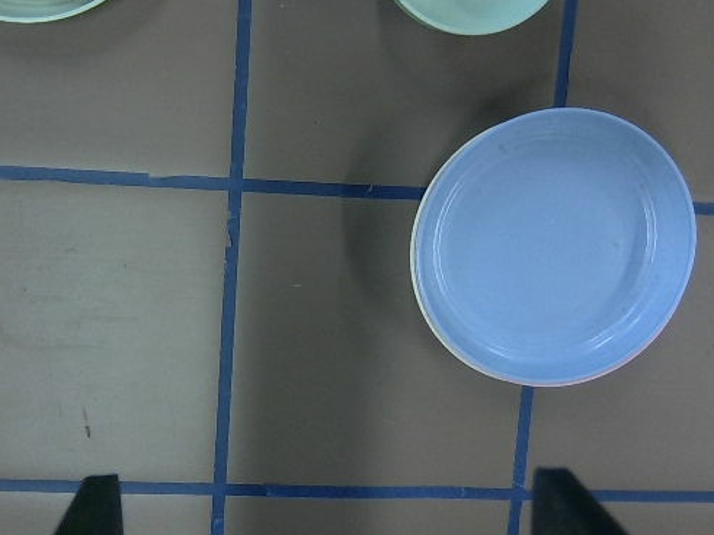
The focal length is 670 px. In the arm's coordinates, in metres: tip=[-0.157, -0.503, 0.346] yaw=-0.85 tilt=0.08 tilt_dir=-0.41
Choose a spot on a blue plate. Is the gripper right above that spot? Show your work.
Blue plate: at (554, 231)
Where the gripper would land: (255, 284)
Error right in the image ≈ 0.229 m
Error up in the image ≈ 0.035 m
Image right, in the arm's axes = (cos(yaw), sin(yaw)) = (cos(-0.85), sin(-0.85)) = (0.660, -0.751)
Image up, in the arm's axes = (-sin(yaw), cos(yaw)) = (0.751, 0.660)
Move = error right × image right + error up × image up = 0.229 × (0.660, -0.751) + 0.035 × (0.751, 0.660) = (0.177, -0.149) m
New position = tip + move = (-0.157, -0.503) + (0.177, -0.149) = (0.020, -0.652) m
Distance to move = √(0.177² + (-0.149)²) = 0.231 m
Lined up (within 0.02 m)? 0.231 ≥ 0.02, so no
